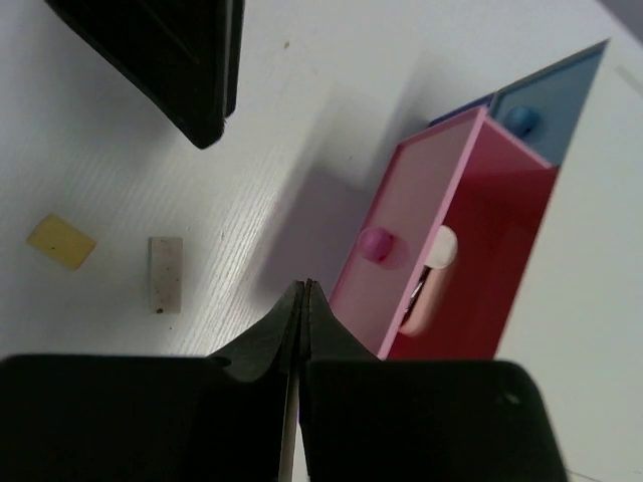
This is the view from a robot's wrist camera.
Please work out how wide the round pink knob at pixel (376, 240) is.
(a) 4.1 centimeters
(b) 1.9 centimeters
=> b
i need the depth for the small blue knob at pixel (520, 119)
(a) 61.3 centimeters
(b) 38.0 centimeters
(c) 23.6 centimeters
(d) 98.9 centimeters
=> c
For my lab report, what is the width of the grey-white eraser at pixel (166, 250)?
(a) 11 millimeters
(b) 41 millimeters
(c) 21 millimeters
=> c
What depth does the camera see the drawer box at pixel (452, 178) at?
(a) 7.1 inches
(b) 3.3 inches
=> a
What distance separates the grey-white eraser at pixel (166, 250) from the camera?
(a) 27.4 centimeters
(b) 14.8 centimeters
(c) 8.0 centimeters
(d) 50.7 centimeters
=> a
